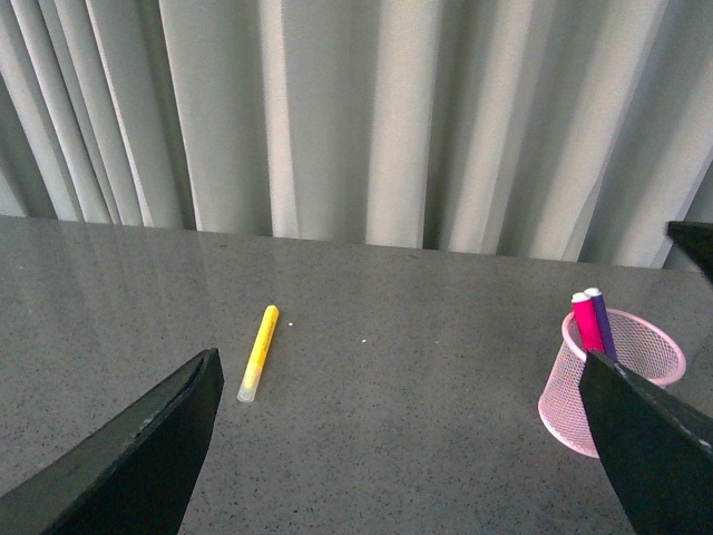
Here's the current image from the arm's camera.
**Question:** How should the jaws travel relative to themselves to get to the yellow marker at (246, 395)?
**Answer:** left 110 millimeters, down 233 millimeters and forward 222 millimeters

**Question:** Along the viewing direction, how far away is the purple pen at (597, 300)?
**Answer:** 346 millimeters

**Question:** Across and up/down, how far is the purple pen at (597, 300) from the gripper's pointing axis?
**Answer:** right 180 millimeters and down 121 millimeters

